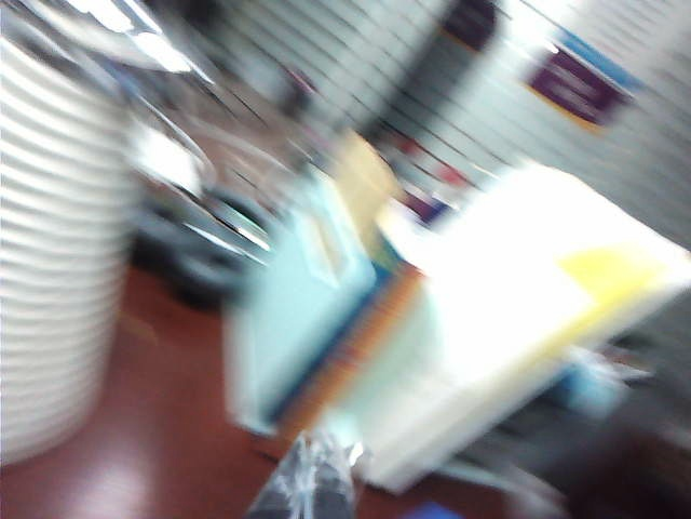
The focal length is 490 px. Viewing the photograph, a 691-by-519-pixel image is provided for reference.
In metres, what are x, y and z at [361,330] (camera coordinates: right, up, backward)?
(0.005, -0.056, -0.392)

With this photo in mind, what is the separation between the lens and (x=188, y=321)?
0.501m

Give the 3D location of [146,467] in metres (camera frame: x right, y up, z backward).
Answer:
(-0.146, -0.144, -0.345)

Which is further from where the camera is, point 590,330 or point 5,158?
point 590,330

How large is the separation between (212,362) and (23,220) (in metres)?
0.263

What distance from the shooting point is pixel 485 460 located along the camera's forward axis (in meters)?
0.579

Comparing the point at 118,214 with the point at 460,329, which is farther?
the point at 460,329

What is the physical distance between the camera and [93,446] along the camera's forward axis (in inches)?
13.14

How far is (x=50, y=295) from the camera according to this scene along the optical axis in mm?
262

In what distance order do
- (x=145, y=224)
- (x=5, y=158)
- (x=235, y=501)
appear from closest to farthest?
1. (x=5, y=158)
2. (x=235, y=501)
3. (x=145, y=224)

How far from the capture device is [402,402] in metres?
0.463

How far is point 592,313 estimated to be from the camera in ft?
1.324

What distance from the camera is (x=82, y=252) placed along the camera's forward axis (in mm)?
265

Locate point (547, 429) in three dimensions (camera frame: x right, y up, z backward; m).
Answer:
(0.222, -0.194, -0.567)

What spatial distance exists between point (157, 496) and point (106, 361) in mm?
122

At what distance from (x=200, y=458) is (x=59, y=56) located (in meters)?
0.287

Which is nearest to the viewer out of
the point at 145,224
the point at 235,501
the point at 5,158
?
the point at 5,158

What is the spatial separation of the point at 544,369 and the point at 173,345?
0.335 metres

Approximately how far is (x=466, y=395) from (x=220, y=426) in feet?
0.694

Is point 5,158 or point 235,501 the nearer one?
point 5,158

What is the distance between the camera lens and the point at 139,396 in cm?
39.0

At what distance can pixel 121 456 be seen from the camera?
1.116 feet

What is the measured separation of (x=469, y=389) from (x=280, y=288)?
0.216 metres
